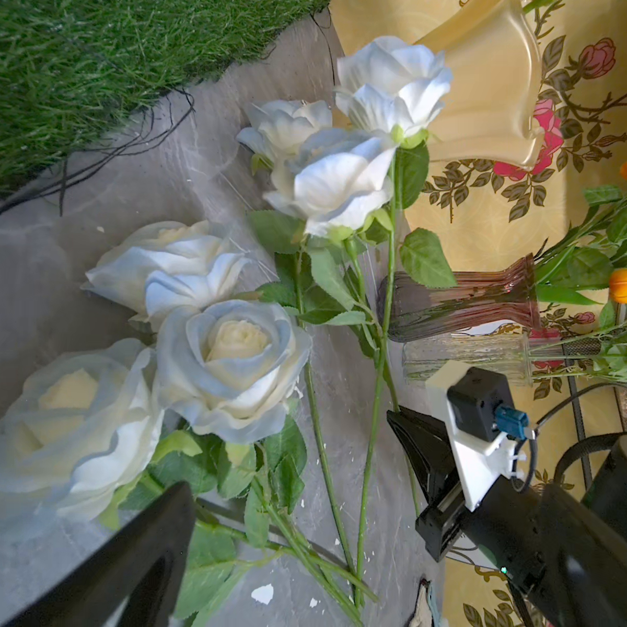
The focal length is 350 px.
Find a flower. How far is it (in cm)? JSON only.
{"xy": [233, 351], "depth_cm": 16.9}
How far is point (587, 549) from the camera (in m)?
0.072
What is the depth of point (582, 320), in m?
0.863
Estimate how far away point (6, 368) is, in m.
0.153
